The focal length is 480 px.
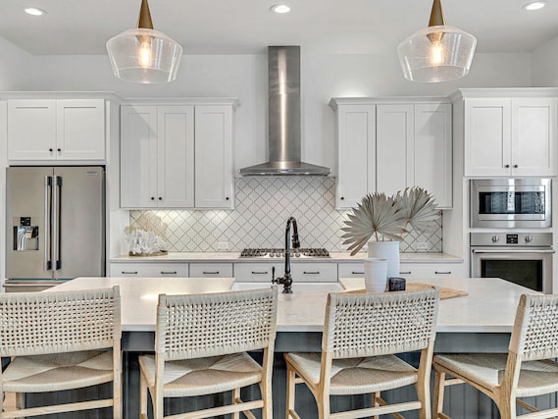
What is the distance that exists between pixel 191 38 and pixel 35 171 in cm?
178

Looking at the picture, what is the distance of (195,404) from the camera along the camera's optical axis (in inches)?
86.4

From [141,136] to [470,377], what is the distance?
139 inches

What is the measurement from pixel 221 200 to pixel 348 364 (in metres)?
2.70

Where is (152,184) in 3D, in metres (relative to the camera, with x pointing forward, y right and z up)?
(4.44, -1.18, 0.23)

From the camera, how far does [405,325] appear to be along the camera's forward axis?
1.80 m

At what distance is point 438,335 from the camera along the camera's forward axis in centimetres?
197

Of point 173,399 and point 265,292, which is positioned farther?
point 173,399

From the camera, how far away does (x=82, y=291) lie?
5.92ft

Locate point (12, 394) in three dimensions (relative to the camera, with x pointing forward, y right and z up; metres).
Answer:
(3.27, -1.82, -1.27)

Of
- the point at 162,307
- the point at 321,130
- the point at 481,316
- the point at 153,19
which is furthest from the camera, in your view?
the point at 321,130

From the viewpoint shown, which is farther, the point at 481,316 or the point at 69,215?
the point at 69,215

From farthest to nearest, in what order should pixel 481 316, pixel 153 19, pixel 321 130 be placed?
1. pixel 321 130
2. pixel 153 19
3. pixel 481 316

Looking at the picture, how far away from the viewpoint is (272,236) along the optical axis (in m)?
4.79

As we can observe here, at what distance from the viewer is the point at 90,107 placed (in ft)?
13.8

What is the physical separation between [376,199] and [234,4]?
2.07m

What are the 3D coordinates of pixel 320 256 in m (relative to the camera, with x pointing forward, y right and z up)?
(4.27, 0.37, -0.42)

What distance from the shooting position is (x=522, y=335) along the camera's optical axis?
171cm

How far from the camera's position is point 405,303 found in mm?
1780

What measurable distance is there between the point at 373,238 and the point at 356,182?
0.55 m

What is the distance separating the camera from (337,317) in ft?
5.66

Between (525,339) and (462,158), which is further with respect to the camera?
(462,158)

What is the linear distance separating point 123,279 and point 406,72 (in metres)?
2.10
